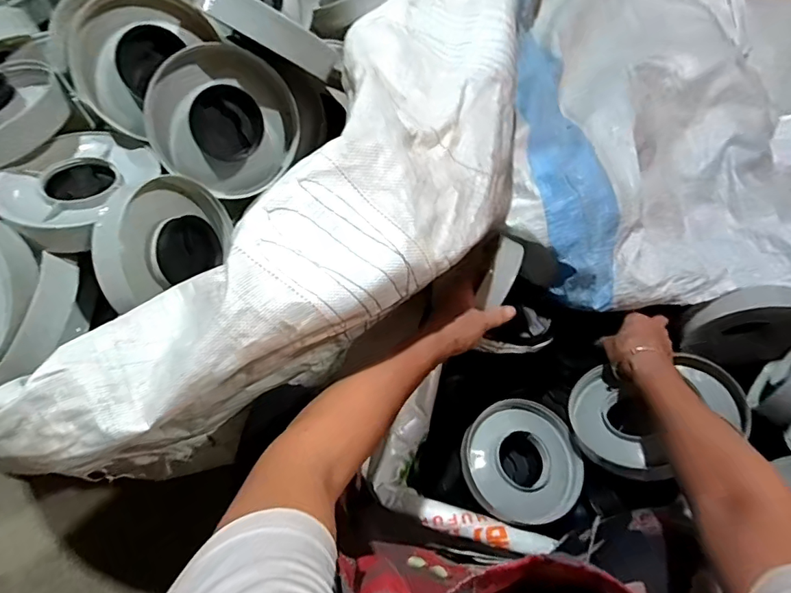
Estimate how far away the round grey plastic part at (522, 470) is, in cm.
64.4
